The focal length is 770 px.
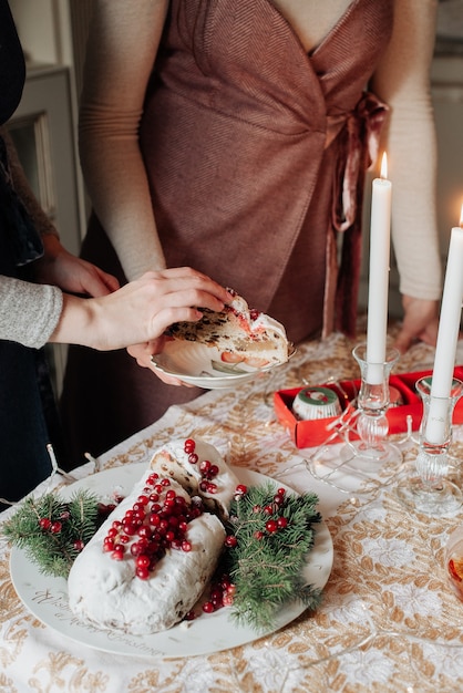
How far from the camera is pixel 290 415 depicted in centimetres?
110

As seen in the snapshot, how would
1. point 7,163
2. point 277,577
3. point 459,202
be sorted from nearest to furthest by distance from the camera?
point 277,577
point 7,163
point 459,202

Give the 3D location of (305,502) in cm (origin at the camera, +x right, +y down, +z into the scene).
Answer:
(8, 18, 88)

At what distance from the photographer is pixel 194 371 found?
1061mm

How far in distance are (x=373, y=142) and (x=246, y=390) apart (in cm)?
52

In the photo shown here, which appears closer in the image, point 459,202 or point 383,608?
point 383,608

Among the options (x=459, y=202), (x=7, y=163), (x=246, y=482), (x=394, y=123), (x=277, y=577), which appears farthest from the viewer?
(x=459, y=202)

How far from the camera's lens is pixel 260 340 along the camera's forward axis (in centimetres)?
104

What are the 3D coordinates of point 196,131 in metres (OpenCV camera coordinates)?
(-0.06, -0.37, 1.34)

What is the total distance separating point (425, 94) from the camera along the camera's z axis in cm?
142

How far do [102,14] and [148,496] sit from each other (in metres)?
0.79

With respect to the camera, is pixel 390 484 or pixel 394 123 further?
pixel 394 123

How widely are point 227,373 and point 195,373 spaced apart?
0.04m

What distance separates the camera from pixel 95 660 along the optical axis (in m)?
0.71

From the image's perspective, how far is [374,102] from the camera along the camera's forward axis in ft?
4.56

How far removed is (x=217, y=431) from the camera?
1.13m

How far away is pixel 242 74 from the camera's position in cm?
125

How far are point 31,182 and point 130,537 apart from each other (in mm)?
1539

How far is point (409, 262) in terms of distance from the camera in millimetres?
1461

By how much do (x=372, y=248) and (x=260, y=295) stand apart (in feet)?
1.60

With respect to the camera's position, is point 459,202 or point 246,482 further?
point 459,202

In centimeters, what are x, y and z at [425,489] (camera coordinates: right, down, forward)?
(25, 18, 98)

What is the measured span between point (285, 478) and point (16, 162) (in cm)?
67
